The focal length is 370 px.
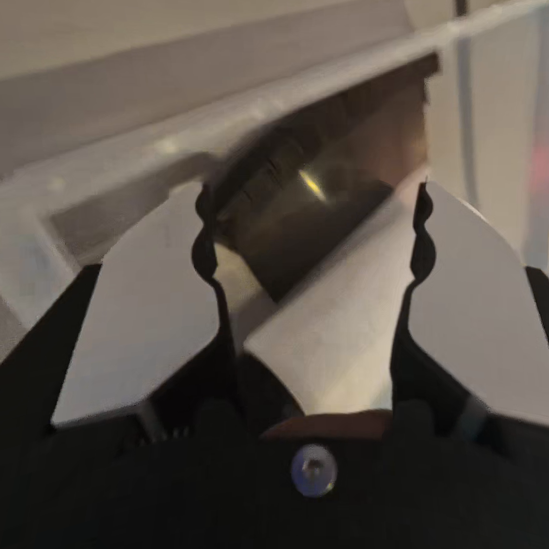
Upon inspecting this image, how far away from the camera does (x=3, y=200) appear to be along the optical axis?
0.13 metres

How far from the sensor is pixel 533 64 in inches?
14.49

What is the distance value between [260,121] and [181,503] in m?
0.17

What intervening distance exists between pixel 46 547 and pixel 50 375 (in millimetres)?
29

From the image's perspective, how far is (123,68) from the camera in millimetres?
148

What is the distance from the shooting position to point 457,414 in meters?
0.07

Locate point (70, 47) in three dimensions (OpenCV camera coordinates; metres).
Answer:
(-0.075, -0.086, 0.136)

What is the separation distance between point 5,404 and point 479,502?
0.07 meters

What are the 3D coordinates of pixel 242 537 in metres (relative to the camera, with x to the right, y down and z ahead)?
(-0.003, 0.029, 0.050)

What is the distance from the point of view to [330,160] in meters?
0.23

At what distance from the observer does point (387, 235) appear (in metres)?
0.25

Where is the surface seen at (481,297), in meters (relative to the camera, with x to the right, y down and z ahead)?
(0.045, 0.004, 0.077)

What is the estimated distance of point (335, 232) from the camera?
252 millimetres

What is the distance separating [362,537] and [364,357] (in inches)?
6.25

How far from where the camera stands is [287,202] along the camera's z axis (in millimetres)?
217

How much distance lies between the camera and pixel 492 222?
1.401 feet
